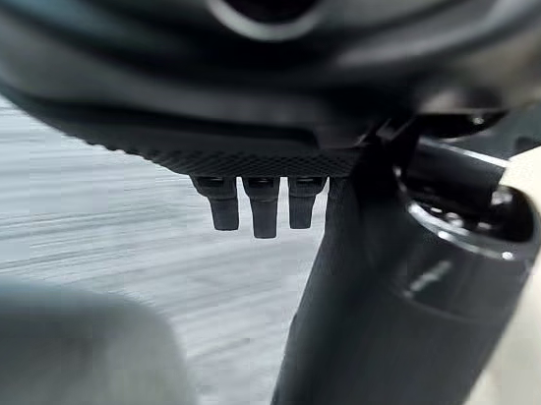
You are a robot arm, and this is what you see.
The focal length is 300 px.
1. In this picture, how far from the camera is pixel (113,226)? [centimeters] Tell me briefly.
Pixel (113,226) has a depth from the camera of 58.0 cm.
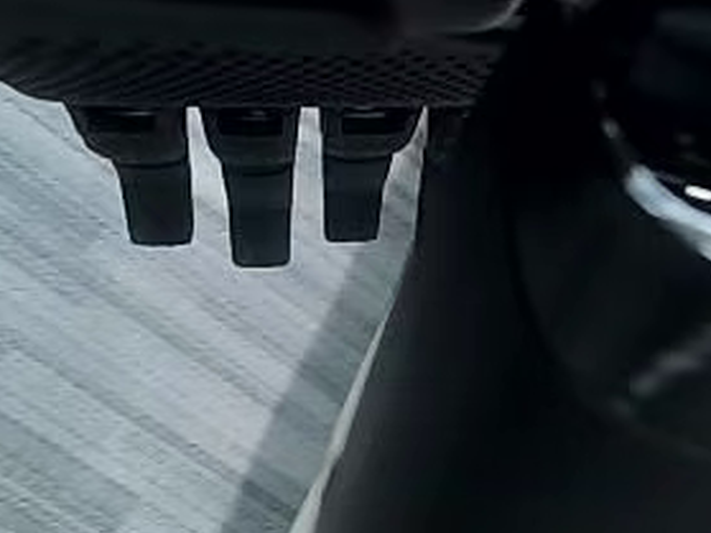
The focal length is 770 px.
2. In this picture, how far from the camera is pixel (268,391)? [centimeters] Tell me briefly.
Pixel (268,391) has a depth from the camera of 72.0 cm.
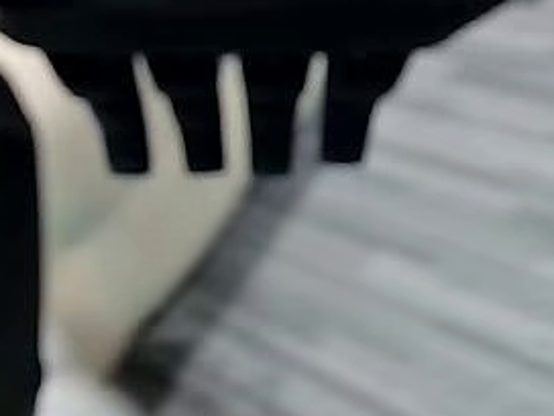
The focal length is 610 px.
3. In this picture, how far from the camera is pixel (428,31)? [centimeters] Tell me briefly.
Pixel (428,31) has a depth from the camera of 7.7 cm.
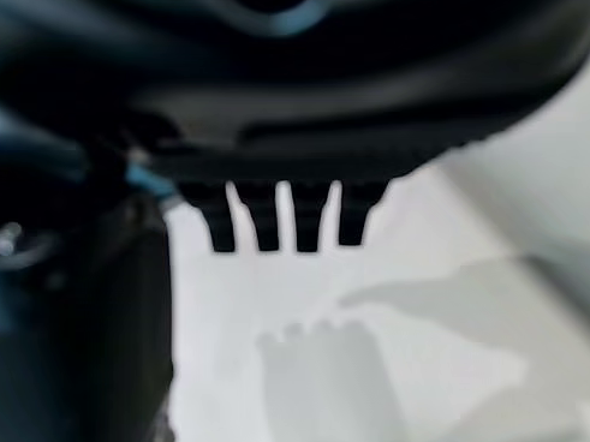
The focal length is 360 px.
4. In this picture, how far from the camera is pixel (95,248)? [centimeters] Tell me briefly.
Pixel (95,248) has a depth from the camera of 7.2 cm.
